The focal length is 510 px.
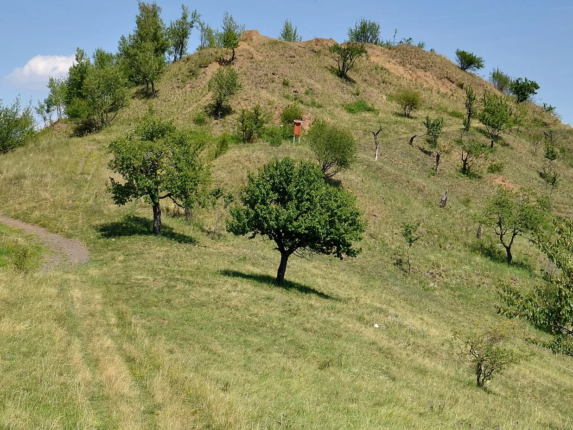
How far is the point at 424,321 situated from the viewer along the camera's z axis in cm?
3329

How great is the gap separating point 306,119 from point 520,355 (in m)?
58.0

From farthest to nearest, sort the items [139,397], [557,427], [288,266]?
[288,266], [557,427], [139,397]

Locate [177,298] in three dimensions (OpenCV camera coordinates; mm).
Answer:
(-5812, 4463, 27290)

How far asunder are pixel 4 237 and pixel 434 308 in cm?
3299

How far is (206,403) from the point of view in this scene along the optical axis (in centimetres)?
1302

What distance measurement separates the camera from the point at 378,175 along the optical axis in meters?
64.2

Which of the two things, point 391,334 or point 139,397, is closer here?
point 139,397

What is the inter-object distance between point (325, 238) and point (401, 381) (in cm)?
1422

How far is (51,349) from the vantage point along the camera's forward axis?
1810 cm

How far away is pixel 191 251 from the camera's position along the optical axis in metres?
38.9

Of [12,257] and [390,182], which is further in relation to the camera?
[390,182]

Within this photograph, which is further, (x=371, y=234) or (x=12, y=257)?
(x=371, y=234)

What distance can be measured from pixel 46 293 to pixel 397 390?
18147 millimetres

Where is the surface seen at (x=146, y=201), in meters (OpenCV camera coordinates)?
(-11.25, -1.07, 41.25)

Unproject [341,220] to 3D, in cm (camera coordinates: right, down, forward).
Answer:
(370, 34, 3363)

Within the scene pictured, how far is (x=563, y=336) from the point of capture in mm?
17263

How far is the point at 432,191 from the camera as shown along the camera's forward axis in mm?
63444

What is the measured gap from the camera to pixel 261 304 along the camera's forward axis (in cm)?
2822

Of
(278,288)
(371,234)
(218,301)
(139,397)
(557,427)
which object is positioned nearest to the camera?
(139,397)

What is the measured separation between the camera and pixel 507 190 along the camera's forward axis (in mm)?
66551

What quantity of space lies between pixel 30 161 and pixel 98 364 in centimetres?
4724

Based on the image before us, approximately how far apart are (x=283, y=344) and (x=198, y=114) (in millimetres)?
60416
